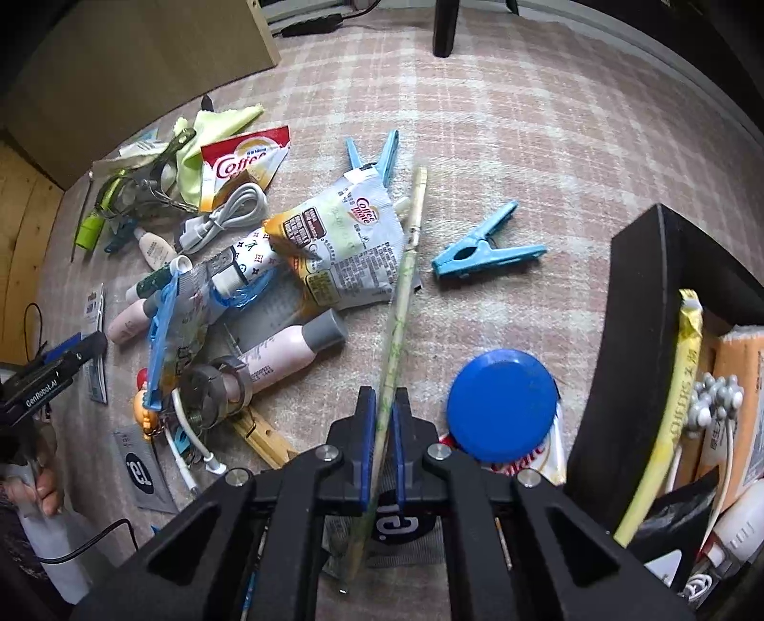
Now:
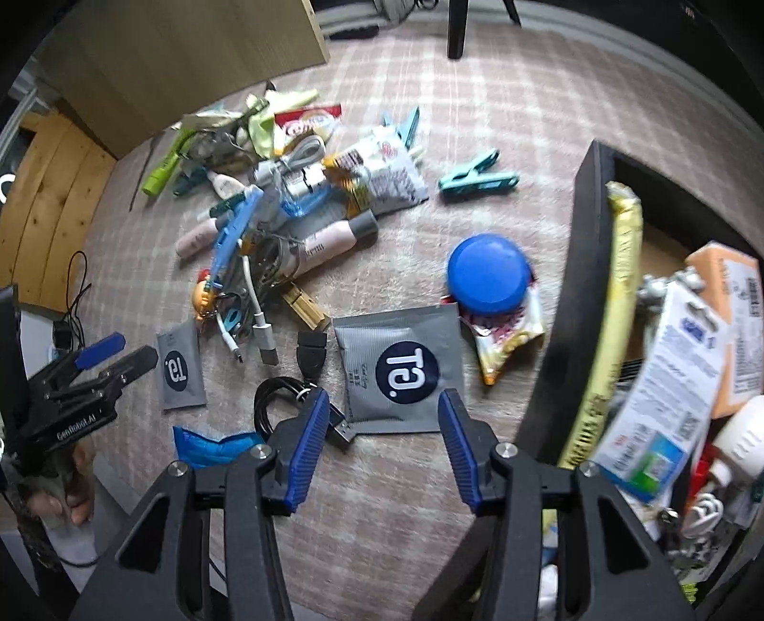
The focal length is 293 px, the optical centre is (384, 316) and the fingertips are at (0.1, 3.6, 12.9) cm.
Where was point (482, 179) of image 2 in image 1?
[496, 257]
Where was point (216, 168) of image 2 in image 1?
[143, 222]
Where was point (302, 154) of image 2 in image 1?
[236, 210]
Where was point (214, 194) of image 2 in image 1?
[143, 259]
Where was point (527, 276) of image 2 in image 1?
[553, 405]
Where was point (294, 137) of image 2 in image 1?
[228, 180]
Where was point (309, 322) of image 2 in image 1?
[271, 462]
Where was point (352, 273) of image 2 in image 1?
[317, 396]
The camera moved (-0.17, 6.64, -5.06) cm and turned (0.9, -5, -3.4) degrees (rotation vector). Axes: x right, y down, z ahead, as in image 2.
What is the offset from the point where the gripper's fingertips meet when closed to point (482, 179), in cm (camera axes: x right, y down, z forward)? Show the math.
In image 1: (496, 257)
Lens distortion: too large to triangulate
Depth ≈ 16.5 cm
Right of the camera ≈ 6.3 cm
Down from the camera ≈ -8.8 cm
Offset = (right, down, depth) − fingertips = (6.3, -8.8, 16.5) − (0.1, 3.6, 12.9) = (6.2, -12.4, 3.6) cm
If I closed now, would that point be between the fingertips? no
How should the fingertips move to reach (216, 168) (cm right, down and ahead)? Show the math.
In image 1: (143, 222)
Lens distortion: too large to triangulate
Depth ≈ 22.3 cm
Right of the camera ≈ -16.4 cm
Down from the camera ≈ -14.4 cm
Offset = (right, down, depth) − fingertips = (-16.4, -14.4, 22.3) − (0.1, 3.6, 12.9) = (-16.5, -18.0, 9.4) cm
If I closed now, would that point be between the fingertips? no
